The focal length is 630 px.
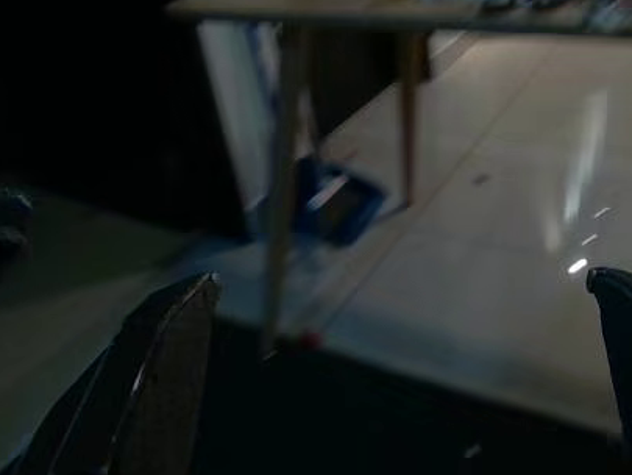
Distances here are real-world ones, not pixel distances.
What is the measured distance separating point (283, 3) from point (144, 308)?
79.3cm

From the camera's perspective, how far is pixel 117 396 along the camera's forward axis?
0.263 ft

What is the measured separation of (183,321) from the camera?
0.312 ft

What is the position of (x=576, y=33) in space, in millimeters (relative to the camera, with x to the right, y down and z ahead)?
(254, -199, 595)

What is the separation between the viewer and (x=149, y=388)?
0.084 meters

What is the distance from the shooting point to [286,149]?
1.026m

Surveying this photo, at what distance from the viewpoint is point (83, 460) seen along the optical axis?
0.073 metres

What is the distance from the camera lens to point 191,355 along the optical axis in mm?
96

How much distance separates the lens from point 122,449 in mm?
75

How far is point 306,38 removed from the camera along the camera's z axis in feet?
3.148

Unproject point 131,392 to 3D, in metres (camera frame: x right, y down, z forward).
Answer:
(-0.022, 0.019, 0.081)

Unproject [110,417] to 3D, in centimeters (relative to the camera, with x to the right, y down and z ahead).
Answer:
(-2.4, 2.1, 7.7)

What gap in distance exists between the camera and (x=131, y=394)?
81 mm
